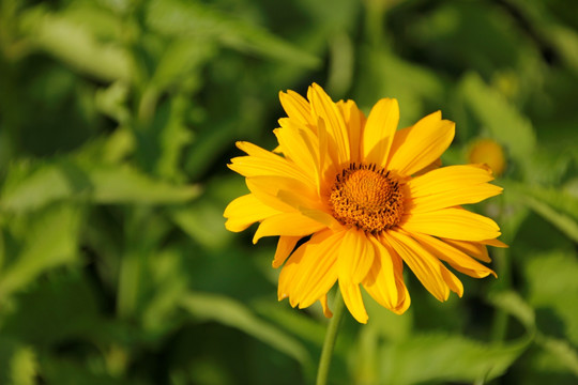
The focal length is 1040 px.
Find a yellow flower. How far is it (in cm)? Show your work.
Location: (362, 203)
Edge pixels: (231, 163), (503, 244)
Size in pixels = √((503 − 231)² + (244 − 163)²) = 284 px
True size ≈ 7.1 cm
Distance = focal length × true size ÷ size in pixels = 1040 × 7.1 ÷ 284 = 26.0 cm
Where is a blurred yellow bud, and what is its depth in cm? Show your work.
Location: (488, 155)
Edge pixels: (472, 144), (505, 166)
Size in pixels = √((505 − 472)² + (166 − 144)²) = 40 px
True size ≈ 1.3 cm
Distance = focal length × true size ÷ size in pixels = 1040 × 1.3 ÷ 40 = 33.8 cm
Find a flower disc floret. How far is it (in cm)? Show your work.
Location: (366, 198)
Edge pixels: (333, 183), (401, 214)
Size in pixels = √((401 − 333)² + (214 − 183)²) = 75 px
True size ≈ 1.9 cm
Distance = focal length × true size ÷ size in pixels = 1040 × 1.9 ÷ 75 = 26.3 cm
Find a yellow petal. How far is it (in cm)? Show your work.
Location: (452, 225)
Edge pixels: (401, 220), (499, 229)
Size in pixels = √((499 − 401)² + (229 − 220)²) = 98 px
True size ≈ 2.4 cm
Distance = focal length × true size ÷ size in pixels = 1040 × 2.4 ÷ 98 = 25.5 cm
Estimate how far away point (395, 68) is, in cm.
45.3
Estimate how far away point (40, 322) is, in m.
0.362
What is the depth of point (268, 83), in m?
0.448
